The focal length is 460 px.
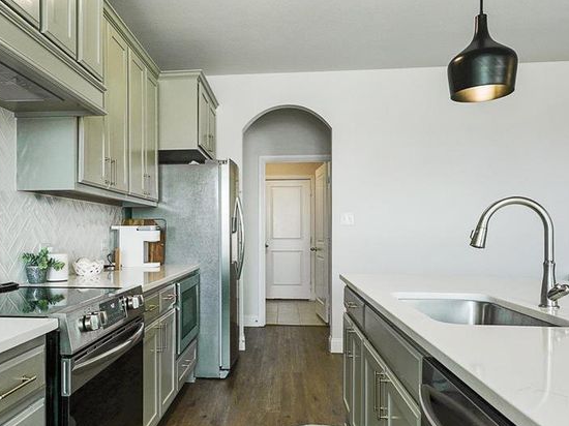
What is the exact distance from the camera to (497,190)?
4.67m

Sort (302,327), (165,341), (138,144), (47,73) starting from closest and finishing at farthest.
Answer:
(47,73)
(165,341)
(138,144)
(302,327)

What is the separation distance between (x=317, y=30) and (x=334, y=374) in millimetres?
2723

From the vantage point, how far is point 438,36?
390 centimetres

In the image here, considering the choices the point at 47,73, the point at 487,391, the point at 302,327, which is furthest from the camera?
the point at 302,327

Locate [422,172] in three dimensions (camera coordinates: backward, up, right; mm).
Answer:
(-4649, 389, 1312)

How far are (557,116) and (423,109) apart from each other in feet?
3.99

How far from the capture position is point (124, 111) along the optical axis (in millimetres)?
2798

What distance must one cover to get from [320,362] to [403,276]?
1.71 m

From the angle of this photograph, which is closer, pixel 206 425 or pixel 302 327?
pixel 206 425

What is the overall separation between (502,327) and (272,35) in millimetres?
3004

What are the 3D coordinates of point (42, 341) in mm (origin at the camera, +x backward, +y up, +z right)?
(-1264, -374, -701)

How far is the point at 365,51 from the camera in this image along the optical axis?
163 inches

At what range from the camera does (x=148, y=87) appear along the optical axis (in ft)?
10.8

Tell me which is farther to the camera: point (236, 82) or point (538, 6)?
point (236, 82)

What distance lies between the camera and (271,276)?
25.6 ft

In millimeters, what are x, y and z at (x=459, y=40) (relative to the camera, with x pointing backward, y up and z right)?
(-4002, 1401, 1411)

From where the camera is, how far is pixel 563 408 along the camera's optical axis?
74 cm

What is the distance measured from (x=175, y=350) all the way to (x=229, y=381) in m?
0.91

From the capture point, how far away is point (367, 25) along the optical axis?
361 cm

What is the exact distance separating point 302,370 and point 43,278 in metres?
2.39

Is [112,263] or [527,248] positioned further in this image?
[527,248]

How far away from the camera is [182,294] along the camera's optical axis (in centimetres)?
304
